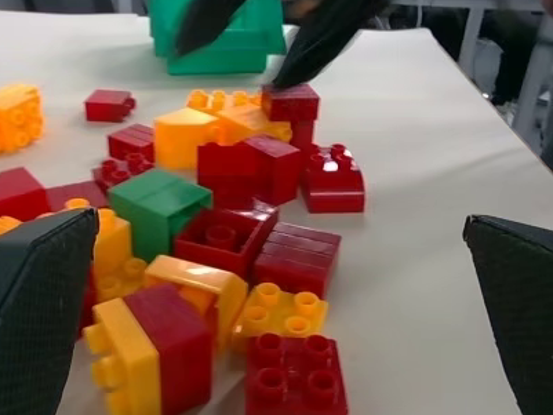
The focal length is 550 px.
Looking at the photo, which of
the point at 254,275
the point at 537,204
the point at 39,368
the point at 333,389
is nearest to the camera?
the point at 39,368

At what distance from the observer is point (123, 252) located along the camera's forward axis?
0.778ft

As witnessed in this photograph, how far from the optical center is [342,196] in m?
0.321

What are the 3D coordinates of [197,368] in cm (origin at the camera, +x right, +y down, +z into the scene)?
(-2.7, 5.4, 18.2)

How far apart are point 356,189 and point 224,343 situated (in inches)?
5.69

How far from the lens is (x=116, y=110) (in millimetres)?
422

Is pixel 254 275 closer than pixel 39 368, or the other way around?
pixel 39 368

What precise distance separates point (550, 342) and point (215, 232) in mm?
179

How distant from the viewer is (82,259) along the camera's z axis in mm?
94

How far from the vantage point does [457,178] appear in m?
0.381

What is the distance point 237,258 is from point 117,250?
0.176 ft

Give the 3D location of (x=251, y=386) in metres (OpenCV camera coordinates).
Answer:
(-0.008, 0.057, 0.174)

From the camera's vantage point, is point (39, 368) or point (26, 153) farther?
point (26, 153)

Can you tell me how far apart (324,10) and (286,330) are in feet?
0.519

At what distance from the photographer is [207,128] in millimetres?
335

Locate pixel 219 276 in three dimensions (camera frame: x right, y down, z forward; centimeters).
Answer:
(-2.2, 2.6, 20.6)

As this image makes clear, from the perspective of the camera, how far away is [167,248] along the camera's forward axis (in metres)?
0.239

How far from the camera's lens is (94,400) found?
191 mm

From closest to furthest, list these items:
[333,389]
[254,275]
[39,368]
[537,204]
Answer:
[39,368], [333,389], [254,275], [537,204]

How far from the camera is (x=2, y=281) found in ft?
0.218

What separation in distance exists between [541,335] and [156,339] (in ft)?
0.399

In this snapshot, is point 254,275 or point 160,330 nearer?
point 160,330

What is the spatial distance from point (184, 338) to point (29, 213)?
120 millimetres
